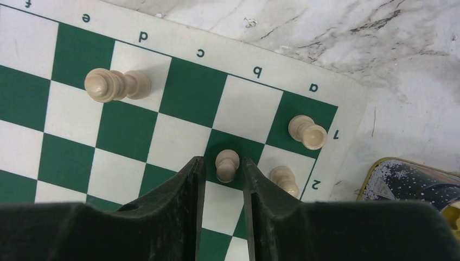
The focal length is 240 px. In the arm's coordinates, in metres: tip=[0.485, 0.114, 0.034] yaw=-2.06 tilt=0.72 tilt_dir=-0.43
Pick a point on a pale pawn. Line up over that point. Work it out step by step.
Pale pawn: at (227, 163)
Where the gripper would land: (223, 161)
Error right in the picture ~ 0.003 m
Error up in the picture ~ 0.001 m
Picture right, in the arm's axes = (cos(yaw), sin(yaw)) = (cos(-2.06), sin(-2.06)) = (-0.470, -0.883)
Picture up, in the arm's axes = (-sin(yaw), cos(yaw)) = (0.883, -0.470)
Move = error right * picture right + error up * picture up = 0.003 * (-0.470, -0.883) + 0.001 * (0.883, -0.470) = (-0.001, -0.003) m
New position = tip + move = (0.485, 0.114) + (-0.001, -0.003) = (0.484, 0.111) m
Length of the move = sqrt((-0.001)**2 + (-0.003)**2) = 0.003 m
Lined up already (within 0.02 m)? 0.003 < 0.02, so yes
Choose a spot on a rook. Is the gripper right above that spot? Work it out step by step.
Rook: at (307, 132)
Where the gripper would land: (223, 161)
Error right in the picture ~ 0.047 m
Error up in the picture ~ 0.022 m
Picture right, in the arm's axes = (cos(yaw), sin(yaw)) = (cos(-2.06), sin(-2.06)) = (-0.470, -0.883)
Picture up, in the arm's axes = (-sin(yaw), cos(yaw)) = (0.883, -0.470)
Move = error right * picture right + error up * picture up = 0.047 * (-0.470, -0.883) + 0.022 * (0.883, -0.470) = (-0.003, -0.052) m
New position = tip + move = (0.485, 0.114) + (-0.003, -0.052) = (0.482, 0.062) m
Length of the move = sqrt((-0.003)**2 + (-0.052)**2) = 0.052 m
Lined up (within 0.02 m)? 0.052 >= 0.02, so no
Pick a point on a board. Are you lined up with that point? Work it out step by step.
Board: at (125, 130)
Where the gripper would land: (223, 161)
Error right in the picture ~ -0.068 m
Error up in the picture ~ 0.018 m
Picture right, in the arm's axes = (cos(yaw), sin(yaw)) = (cos(-2.06), sin(-2.06)) = (-0.470, -0.883)
Picture up, in the arm's axes = (-sin(yaw), cos(yaw)) = (0.883, -0.470)
Move = error right * picture right + error up * picture up = -0.068 * (-0.470, -0.883) + 0.018 * (0.883, -0.470) = (0.048, 0.052) m
New position = tip + move = (0.485, 0.114) + (0.048, 0.052) = (0.533, 0.166) m
Length of the move = sqrt(0.048**2 + 0.052**2) = 0.071 m
Lined up (within 0.02 m)? 0.071 >= 0.02, so no
